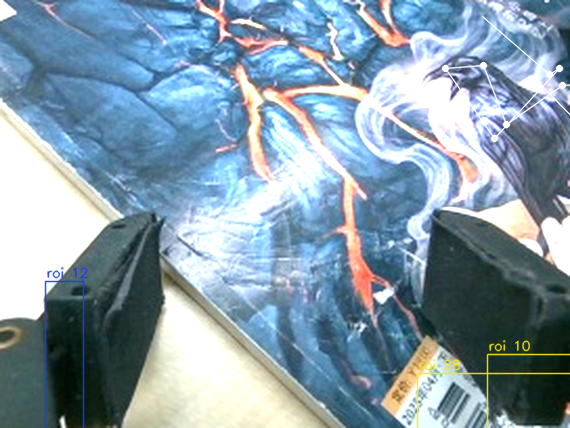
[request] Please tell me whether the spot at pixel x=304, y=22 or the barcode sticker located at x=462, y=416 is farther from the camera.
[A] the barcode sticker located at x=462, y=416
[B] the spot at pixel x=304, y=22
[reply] B
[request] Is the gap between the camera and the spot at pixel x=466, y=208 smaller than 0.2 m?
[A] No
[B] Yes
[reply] B
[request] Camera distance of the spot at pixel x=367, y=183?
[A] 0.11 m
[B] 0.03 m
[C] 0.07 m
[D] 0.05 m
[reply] A
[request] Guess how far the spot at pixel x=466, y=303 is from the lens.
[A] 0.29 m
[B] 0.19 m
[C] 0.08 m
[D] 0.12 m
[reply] C
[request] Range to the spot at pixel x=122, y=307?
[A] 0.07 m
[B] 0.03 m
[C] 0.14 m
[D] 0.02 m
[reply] A
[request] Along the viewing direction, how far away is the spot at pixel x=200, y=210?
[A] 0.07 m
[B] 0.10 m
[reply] B
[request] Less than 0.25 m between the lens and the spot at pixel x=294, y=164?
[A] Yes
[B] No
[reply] A
